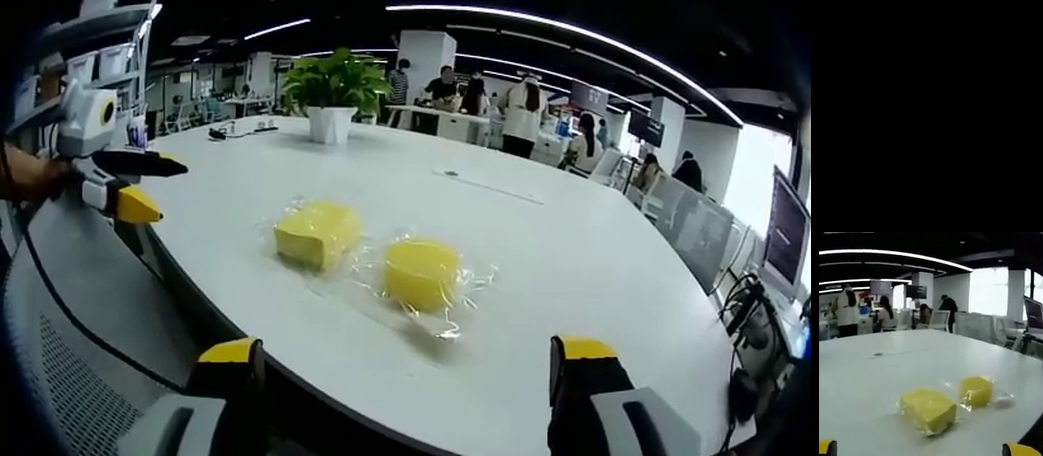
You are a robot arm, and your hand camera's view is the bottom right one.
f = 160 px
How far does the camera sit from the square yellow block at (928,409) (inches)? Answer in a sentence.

The camera sees the square yellow block at (928,409) at a depth of 10.4 inches.

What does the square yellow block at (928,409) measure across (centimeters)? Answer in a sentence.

Edge to edge, the square yellow block at (928,409) spans 9.5 centimeters.

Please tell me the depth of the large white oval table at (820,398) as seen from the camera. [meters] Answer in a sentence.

From where the picture was taken, the large white oval table at (820,398) is about 0.346 meters away.

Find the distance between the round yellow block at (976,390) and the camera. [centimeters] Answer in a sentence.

Along the camera's viewing axis, the round yellow block at (976,390) is 33.2 centimeters out.

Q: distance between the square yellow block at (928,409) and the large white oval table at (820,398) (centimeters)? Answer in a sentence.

As the crow flies, the square yellow block at (928,409) to the large white oval table at (820,398) is 27.7 centimeters.

